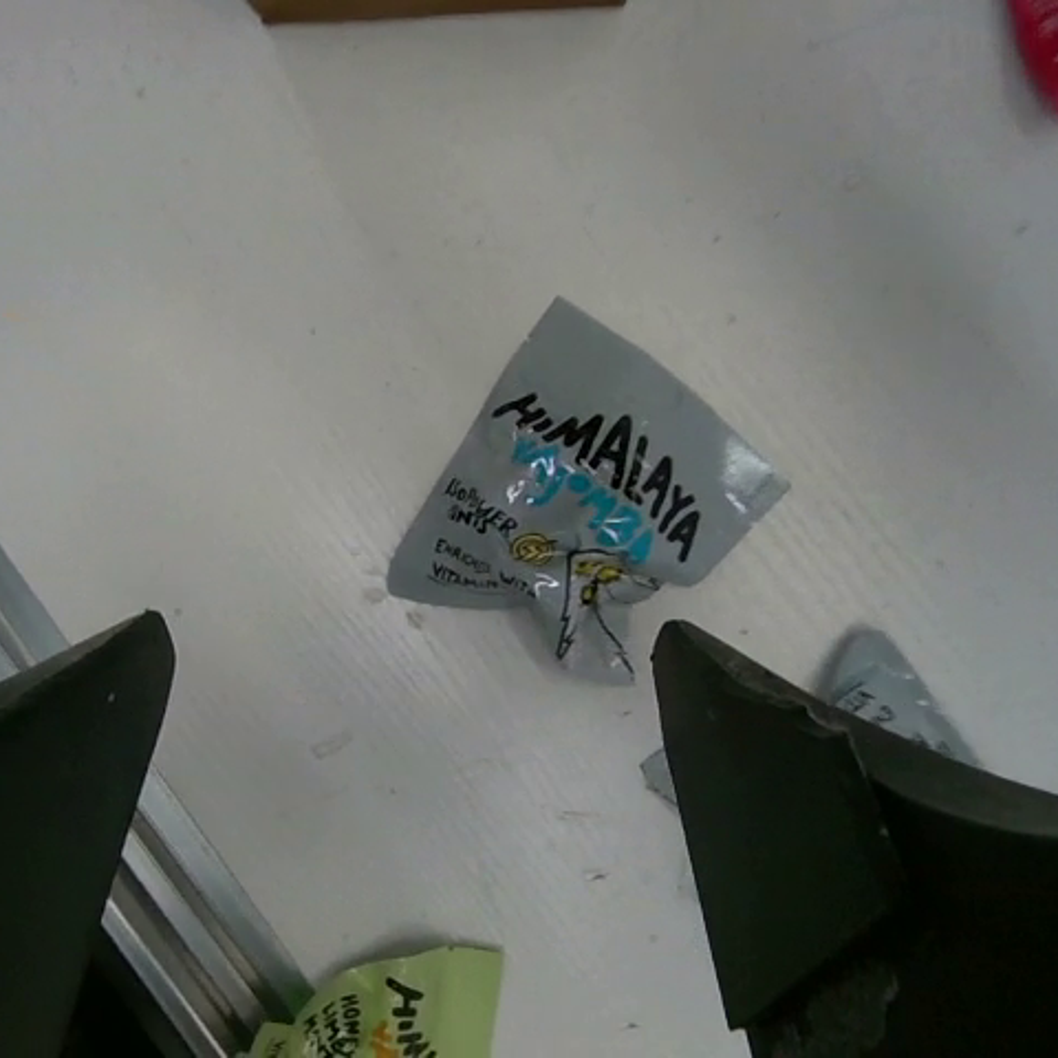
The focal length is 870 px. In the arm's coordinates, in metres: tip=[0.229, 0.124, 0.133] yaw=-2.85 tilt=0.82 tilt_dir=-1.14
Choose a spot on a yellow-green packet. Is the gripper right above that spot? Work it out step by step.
Yellow-green packet: at (426, 1003)
Going straight down, the gripper lands at: (479, 572)
Error right in the image ≈ -0.016 m
Error up in the image ≈ -0.141 m
Image right, in the arm's axes = (cos(yaw), sin(yaw)) = (cos(-2.85), sin(-2.85)) = (-0.958, -0.287)
Image up, in the arm's axes = (-sin(yaw), cos(yaw)) = (0.287, -0.958)
Move = error right * image right + error up * image up = -0.016 * (-0.958, -0.287) + (-0.141) * (0.287, -0.958) = (-0.025, 0.140) m
Target = tip + move = (0.229, 0.124) + (-0.025, 0.140) = (0.204, 0.264) m
Distance to move = sqrt((-0.025)^2 + 0.140^2) = 0.142 m
Lined up (within 0.02 m)? 0.142 >= 0.02, so no
